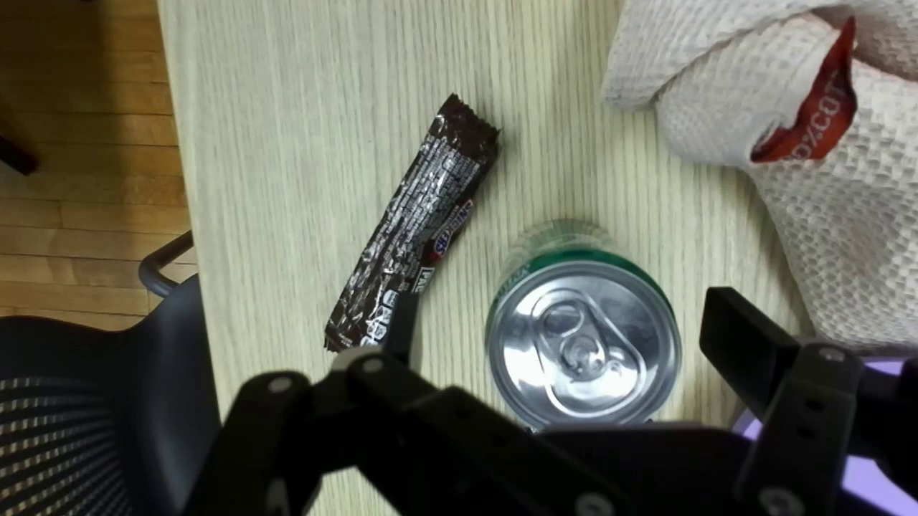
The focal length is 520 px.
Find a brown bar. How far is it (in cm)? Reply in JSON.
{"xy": [414, 223], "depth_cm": 22.3}
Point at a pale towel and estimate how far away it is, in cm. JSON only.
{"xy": [858, 236], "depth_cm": 18.7}
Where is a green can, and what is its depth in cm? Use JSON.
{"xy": [584, 351], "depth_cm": 14.8}
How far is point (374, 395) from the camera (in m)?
0.103
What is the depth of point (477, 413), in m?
0.090
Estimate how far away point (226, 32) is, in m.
0.247
